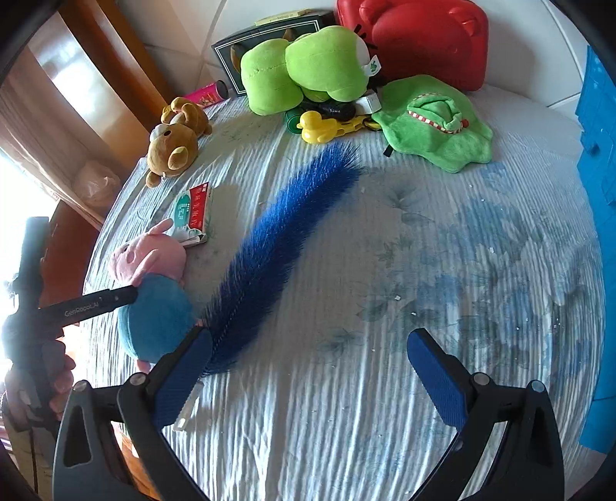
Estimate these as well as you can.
How far back from the lens is the spot at <410, 451> in millimetres? Roughly is fine. Leave out the unit.

157

How far back from the lens is the spot at <343, 370> in millimetres? Roughly is fine. Leave out the unit.

209

How far back from the lens is the spot at <128, 332> in millimetres? Roughly is fine. Leave out the unit.

181

How far back from the lens is the spot at <399, 419> in millimetres? Roughly is fine. Leave out the unit.

175

How far back from the lens is the spot at <311, 245> in millimetres? Roughly is fine. Leave out the unit.

271

How far back from the lens is the spot at <272, 227> in millimetres? Roughly is fine. Leave out the unit.

256

